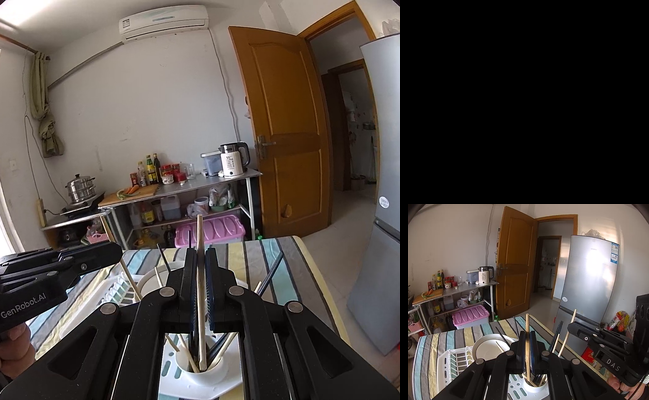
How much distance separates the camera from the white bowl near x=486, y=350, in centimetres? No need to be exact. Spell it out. Twenty-eight centimetres
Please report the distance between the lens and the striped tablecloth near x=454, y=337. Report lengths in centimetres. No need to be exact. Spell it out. Thirty-six centimetres
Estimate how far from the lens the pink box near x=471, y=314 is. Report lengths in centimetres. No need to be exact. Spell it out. One hundred twenty-five centimetres
